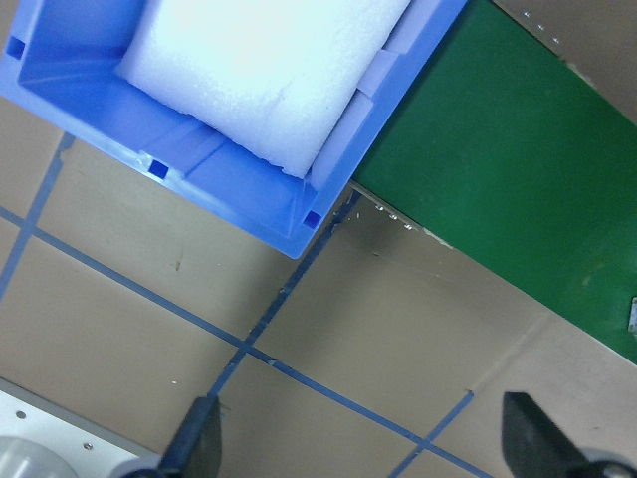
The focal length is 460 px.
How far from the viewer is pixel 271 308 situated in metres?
0.476

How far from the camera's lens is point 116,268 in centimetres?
46.0

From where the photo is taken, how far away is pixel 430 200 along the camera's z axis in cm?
35.7

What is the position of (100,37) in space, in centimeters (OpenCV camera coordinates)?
(-15.3, -14.0, 31.8)

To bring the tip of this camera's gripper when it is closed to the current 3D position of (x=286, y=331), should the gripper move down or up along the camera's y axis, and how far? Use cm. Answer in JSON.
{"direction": "down", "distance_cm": 3.8}

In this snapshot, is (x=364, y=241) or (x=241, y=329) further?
(x=241, y=329)

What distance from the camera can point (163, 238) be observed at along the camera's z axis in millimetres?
448

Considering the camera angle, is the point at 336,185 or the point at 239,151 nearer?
the point at 336,185

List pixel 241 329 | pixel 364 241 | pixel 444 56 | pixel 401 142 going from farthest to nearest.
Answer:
1. pixel 241 329
2. pixel 364 241
3. pixel 401 142
4. pixel 444 56

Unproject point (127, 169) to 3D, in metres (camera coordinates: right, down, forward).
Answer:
(-0.177, -0.065, 0.423)

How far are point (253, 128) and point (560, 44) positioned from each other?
0.858ft

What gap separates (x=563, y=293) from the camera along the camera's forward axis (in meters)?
0.386

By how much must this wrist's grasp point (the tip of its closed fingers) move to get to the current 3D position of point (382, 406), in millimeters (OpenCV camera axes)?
(57, 131, 363)

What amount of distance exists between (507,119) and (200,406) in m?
0.294

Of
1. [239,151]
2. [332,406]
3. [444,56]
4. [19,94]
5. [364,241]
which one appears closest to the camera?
[19,94]

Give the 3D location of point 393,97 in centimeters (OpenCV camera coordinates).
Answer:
(4.1, -8.1, 26.1)

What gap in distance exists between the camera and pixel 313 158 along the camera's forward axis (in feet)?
1.255

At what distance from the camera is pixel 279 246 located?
299 millimetres

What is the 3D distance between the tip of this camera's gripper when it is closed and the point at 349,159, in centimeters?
15.7

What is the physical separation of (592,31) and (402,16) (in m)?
0.164

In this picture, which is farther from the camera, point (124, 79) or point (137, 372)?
point (137, 372)

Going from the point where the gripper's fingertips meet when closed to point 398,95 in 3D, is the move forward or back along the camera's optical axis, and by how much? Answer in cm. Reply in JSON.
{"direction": "forward", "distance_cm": 10.0}

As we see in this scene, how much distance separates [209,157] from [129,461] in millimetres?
412

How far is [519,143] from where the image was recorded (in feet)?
1.118

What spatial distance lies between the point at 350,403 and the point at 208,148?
331 mm

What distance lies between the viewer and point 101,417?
532 mm

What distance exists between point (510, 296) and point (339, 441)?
0.258 metres
